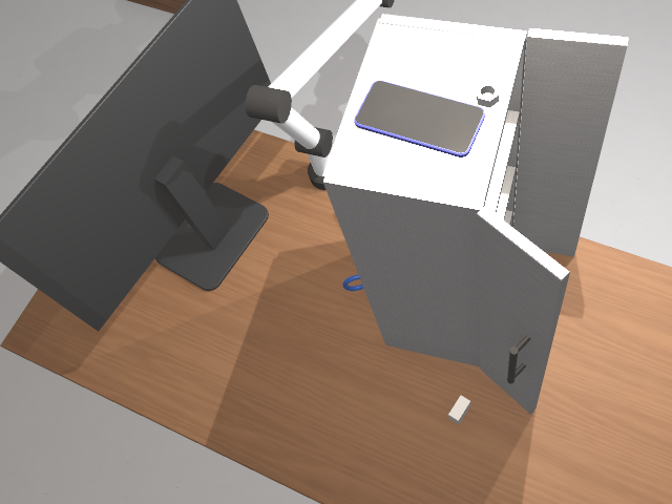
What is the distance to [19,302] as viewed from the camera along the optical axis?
2450 millimetres

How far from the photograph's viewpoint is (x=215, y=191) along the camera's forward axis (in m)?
1.631

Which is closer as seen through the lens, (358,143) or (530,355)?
(358,143)

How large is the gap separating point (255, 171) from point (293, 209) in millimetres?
137

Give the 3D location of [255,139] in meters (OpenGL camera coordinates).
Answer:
(-0.182, 0.256, -1.686)

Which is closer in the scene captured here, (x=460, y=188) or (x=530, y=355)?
(x=460, y=188)

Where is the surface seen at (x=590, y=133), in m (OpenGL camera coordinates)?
(0.370, 0.172, -1.059)

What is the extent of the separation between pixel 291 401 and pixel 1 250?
1.889 ft

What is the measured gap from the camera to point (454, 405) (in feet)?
4.305

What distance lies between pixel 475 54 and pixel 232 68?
1.979 feet

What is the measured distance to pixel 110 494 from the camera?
6.953 feet

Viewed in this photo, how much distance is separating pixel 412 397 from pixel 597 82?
67.1 centimetres

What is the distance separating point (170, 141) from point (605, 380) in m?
0.890

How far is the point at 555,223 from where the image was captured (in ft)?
4.335

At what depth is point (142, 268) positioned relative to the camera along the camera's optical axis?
1428mm

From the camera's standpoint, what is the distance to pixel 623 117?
234.2cm

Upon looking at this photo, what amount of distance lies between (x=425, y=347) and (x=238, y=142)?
0.561m

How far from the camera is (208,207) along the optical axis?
4.843 ft

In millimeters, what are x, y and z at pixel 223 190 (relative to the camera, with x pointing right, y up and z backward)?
(-246, 134, -1629)

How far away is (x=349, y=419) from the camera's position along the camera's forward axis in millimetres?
1369
